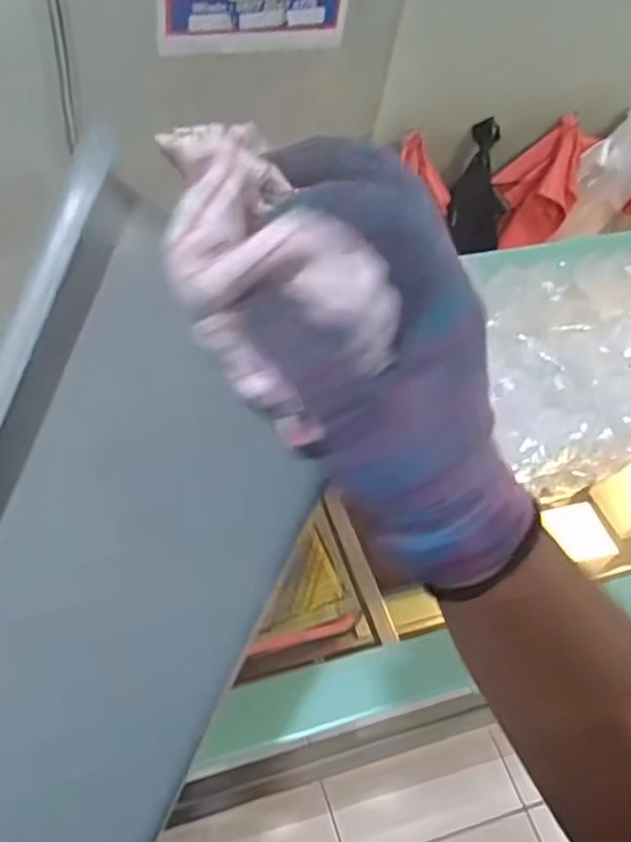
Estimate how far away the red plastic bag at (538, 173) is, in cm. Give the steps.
Edge pixels: (498, 230), (596, 139)
True size ~ 29.3 cm
Apparent size = sqrt((596 - 498)**2 + (230 - 139)**2) = 134 px
Focal length ~ 690 px
Distance = focal length * true size / apparent size = 690 * 29.3 / 134 = 150.9 cm
